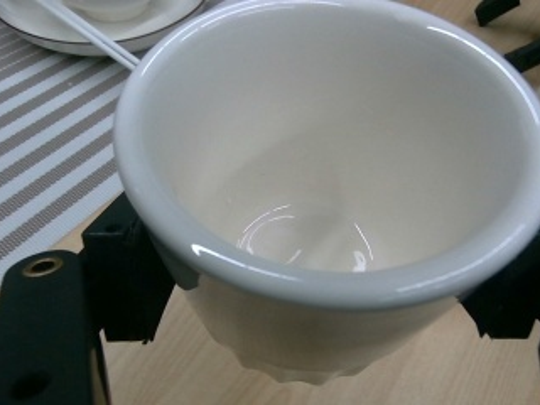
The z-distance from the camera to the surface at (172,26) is 30.8 cm.
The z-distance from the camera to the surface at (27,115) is 27.6 cm.
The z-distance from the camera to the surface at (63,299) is 6.4 cm.
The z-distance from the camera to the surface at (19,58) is 30.9 cm.
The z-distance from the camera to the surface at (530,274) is 7.4 cm.
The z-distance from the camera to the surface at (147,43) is 29.5 cm.
